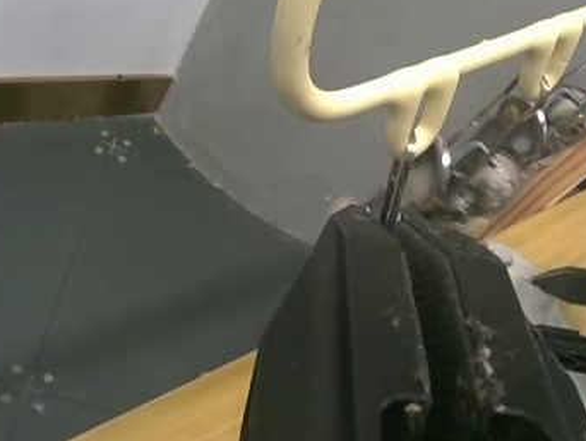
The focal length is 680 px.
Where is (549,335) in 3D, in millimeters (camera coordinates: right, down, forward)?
(159, 71, 411)

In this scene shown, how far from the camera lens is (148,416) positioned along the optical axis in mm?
336

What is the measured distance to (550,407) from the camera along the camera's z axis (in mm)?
63

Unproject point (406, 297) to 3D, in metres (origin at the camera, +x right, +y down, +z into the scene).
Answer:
(0.012, 0.008, 0.073)

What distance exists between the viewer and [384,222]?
9.4cm

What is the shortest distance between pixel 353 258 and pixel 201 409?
285mm

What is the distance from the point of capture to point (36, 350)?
3.505ft

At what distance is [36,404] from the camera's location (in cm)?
100.8

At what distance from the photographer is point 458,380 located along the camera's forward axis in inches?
2.62

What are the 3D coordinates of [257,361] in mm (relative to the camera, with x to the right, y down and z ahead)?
(-4, 16, 78)

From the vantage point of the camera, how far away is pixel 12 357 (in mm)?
1050

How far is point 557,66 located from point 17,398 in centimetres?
103.6

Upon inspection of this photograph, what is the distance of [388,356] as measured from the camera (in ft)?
0.216

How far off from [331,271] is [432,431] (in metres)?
0.021

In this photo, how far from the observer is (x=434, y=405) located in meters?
0.068
